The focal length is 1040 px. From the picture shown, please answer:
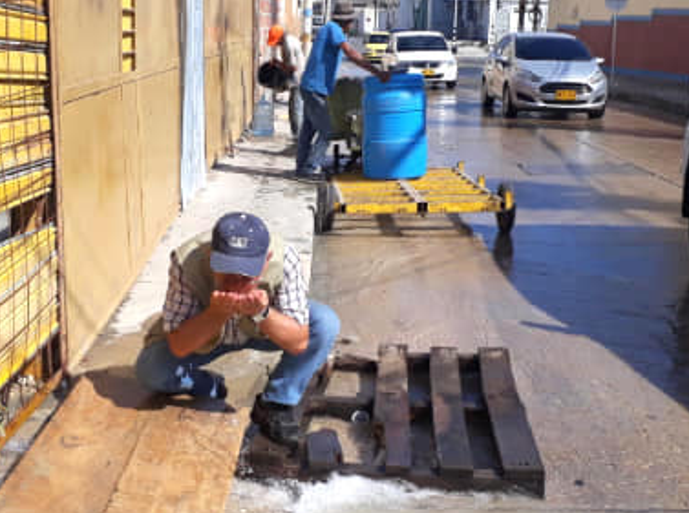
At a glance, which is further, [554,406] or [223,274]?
[554,406]

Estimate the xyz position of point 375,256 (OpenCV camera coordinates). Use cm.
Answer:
(24, 0, 811)

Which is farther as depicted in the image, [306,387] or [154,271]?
[154,271]

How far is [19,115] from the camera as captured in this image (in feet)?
12.7

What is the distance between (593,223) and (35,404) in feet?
21.2

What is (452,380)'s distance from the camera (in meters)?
4.82

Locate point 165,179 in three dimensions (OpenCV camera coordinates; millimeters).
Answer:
(-1320, -565, 7613)

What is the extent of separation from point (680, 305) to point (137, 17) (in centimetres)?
383

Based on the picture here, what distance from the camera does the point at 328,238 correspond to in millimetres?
8839

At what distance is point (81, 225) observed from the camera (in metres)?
4.73

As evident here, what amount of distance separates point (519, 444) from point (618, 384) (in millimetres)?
1285

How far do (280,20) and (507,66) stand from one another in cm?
723

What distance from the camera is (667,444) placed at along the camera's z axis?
4513 millimetres

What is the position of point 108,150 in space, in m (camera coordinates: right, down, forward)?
(-1.22, -0.55, 5.33)

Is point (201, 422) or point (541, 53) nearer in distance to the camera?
point (201, 422)

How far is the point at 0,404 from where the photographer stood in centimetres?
401

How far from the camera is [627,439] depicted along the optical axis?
15.0ft

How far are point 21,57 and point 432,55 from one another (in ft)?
81.3

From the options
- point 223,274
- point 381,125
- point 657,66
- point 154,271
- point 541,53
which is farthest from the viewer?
point 657,66

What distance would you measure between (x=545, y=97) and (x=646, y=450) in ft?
50.8

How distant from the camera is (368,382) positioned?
517 cm

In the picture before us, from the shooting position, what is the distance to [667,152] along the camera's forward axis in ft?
49.7

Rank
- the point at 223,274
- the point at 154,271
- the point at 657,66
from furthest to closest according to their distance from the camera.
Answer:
the point at 657,66 → the point at 154,271 → the point at 223,274
